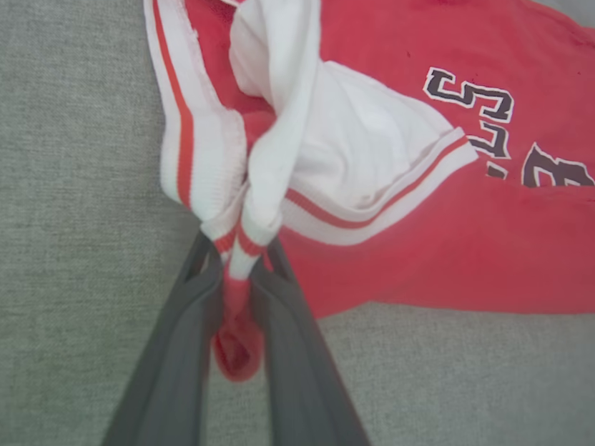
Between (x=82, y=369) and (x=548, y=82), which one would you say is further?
(x=548, y=82)

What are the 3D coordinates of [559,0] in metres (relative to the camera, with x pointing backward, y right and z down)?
(-0.340, 0.250, -0.212)

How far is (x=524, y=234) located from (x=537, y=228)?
0.53 inches

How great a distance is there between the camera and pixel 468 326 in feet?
0.641

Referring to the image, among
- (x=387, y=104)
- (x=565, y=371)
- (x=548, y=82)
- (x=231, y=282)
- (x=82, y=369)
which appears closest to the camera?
(x=231, y=282)

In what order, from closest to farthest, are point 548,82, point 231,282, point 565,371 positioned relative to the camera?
point 231,282
point 565,371
point 548,82

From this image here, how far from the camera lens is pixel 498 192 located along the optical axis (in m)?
0.208

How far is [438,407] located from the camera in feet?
0.597

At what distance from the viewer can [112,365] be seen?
0.389 ft

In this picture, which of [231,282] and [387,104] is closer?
[231,282]

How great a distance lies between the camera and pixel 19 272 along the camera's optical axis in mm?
110

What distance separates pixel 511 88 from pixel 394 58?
0.099 meters

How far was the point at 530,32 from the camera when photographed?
27.8 centimetres

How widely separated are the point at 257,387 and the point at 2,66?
0.535 ft

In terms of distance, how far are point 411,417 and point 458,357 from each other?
0.128 feet

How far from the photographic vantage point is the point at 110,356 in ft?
0.390

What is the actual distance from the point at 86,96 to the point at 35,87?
0.063 ft

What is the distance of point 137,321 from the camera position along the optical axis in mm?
124

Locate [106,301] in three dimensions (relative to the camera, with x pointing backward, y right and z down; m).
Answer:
(-0.121, -0.069, 0.028)

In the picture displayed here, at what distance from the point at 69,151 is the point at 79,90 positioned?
2.7 centimetres

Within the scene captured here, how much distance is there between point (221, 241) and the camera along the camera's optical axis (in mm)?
86

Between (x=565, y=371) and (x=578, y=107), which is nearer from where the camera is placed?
(x=565, y=371)

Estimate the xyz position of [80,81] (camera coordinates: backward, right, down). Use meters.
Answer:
(-0.130, -0.089, -0.058)
